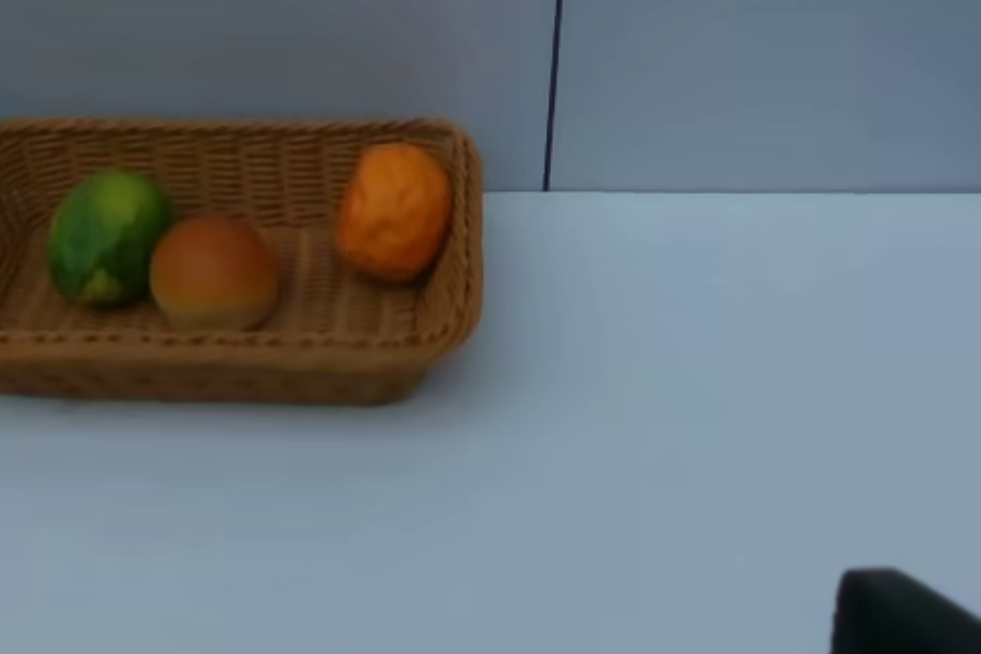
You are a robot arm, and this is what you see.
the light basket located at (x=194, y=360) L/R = Left.
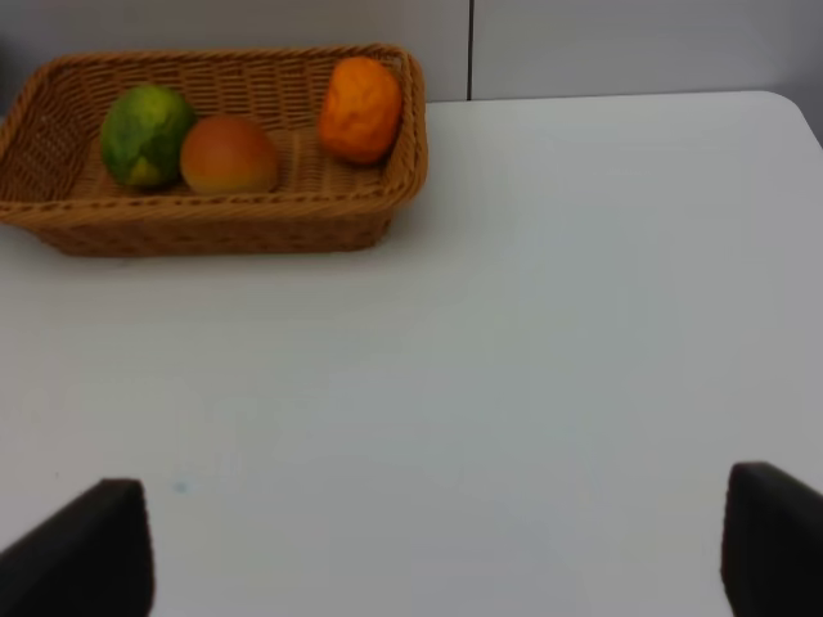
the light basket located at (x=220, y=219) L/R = Left.
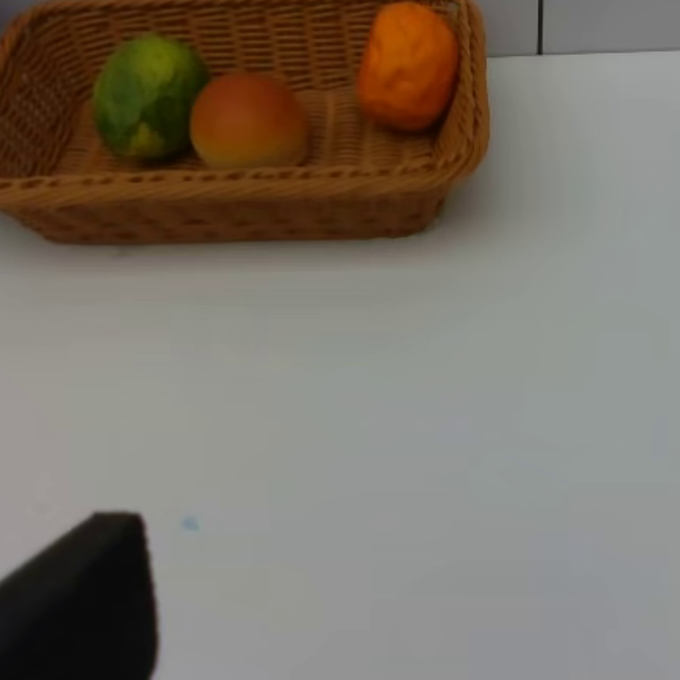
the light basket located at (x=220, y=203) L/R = Left.
